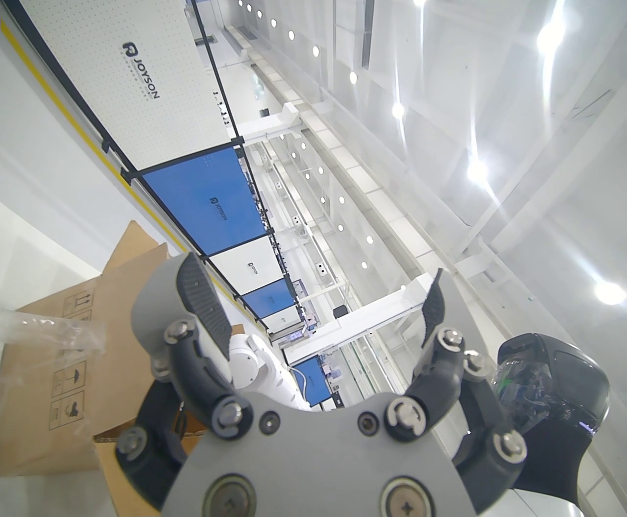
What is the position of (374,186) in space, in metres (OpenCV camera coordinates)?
(1.589, -2.070, 6.654)

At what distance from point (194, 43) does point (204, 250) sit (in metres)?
2.291

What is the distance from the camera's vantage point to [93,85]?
1561mm

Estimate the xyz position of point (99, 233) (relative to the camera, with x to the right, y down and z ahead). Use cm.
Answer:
(-151.1, -17.6, 153.1)

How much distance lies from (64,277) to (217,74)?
7.078ft

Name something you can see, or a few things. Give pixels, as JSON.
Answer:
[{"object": "ceiling", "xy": [441, 122]}]

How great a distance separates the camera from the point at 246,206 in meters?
2.985

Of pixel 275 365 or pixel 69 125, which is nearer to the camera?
pixel 275 365

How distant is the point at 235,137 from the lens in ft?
7.591

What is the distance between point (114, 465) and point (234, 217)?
3031mm

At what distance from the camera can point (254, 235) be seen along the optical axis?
3.454 metres

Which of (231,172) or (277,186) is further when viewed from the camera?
(277,186)

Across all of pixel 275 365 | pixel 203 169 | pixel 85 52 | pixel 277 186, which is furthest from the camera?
pixel 277 186

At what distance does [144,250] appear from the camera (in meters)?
0.447

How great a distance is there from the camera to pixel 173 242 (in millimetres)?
2648

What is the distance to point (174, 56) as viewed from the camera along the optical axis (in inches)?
65.17

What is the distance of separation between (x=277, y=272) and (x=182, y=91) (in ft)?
10.186

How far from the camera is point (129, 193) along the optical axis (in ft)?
6.839
